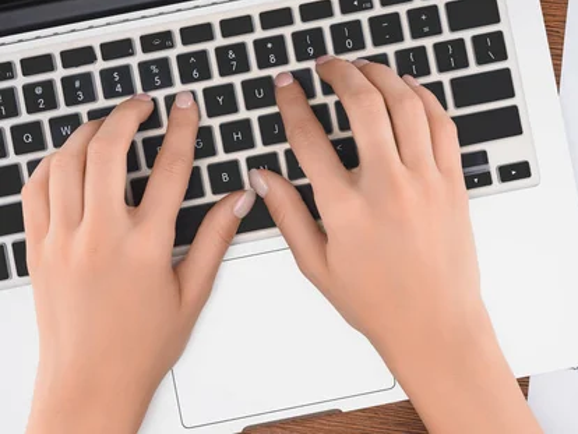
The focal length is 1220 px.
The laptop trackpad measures 8.7 cm across.
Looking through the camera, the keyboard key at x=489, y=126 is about 57.8 cm away.
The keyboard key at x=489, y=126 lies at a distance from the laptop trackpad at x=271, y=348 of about 14.9 cm.
